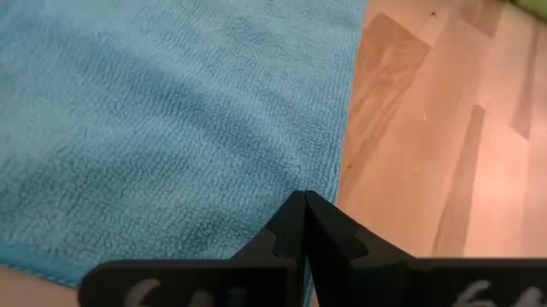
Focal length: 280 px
The z-distance from the camera to the spot at (491, 218) is 13.6 centimeters.
The spot at (444, 102) sits 16.6 centimeters from the camera.
The spot at (126, 66) lies at roughly 11.5 centimeters from the camera.
The range from the camera to the spot at (491, 150) is 15.9 centimeters.
From the camera's viewpoint, the farther of the spot at (34, 70) and the spot at (331, 28) is the spot at (331, 28).
